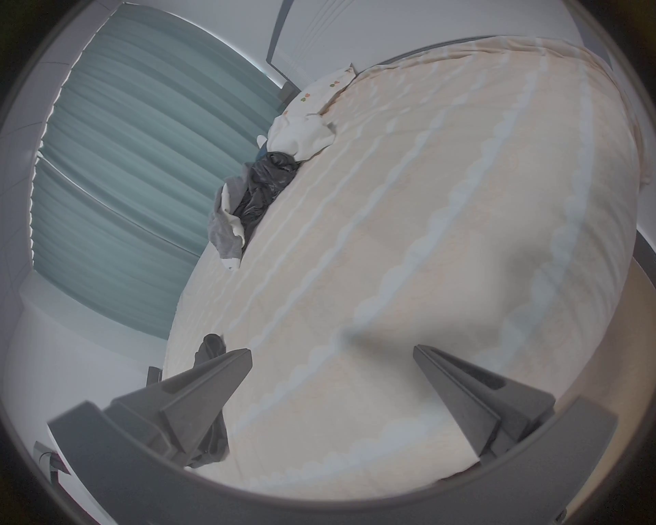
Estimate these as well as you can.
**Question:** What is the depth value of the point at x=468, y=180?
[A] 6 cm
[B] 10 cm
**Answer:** [B] 10 cm

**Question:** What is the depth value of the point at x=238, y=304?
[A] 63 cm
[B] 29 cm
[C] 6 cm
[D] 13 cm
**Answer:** [B] 29 cm

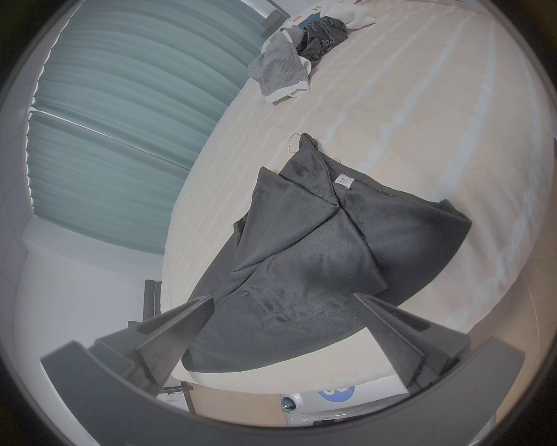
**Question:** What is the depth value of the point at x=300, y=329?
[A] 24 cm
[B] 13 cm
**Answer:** [B] 13 cm

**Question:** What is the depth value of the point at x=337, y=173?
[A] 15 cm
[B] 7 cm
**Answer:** [A] 15 cm

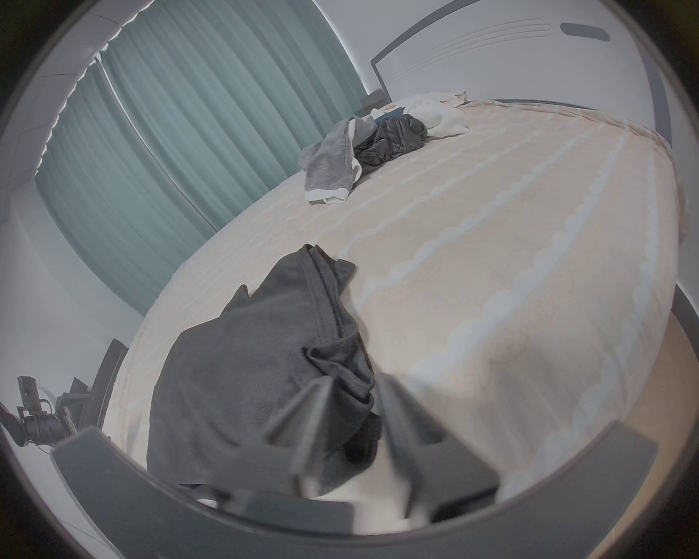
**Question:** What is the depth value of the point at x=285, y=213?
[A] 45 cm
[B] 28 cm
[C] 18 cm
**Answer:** [A] 45 cm

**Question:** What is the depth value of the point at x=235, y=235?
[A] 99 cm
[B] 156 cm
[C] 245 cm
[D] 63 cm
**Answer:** [D] 63 cm

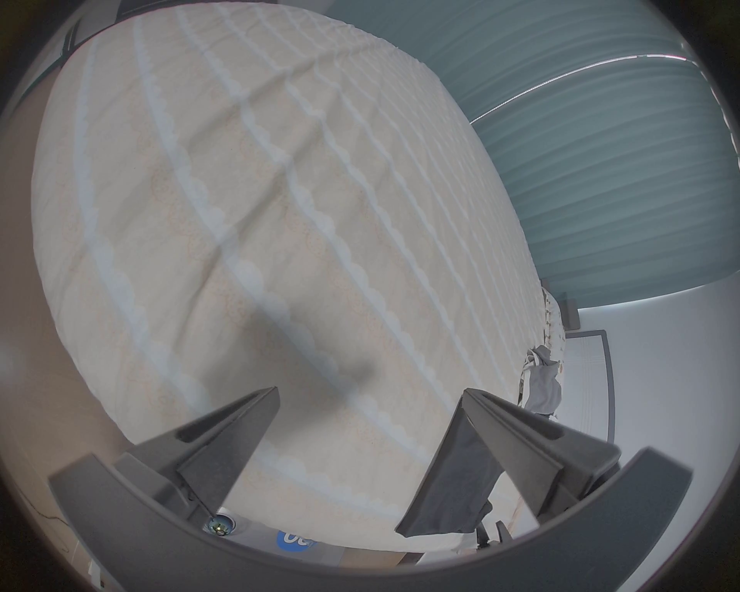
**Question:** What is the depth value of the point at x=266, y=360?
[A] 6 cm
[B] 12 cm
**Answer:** [B] 12 cm

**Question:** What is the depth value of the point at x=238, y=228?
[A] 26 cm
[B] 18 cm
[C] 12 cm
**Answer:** [C] 12 cm

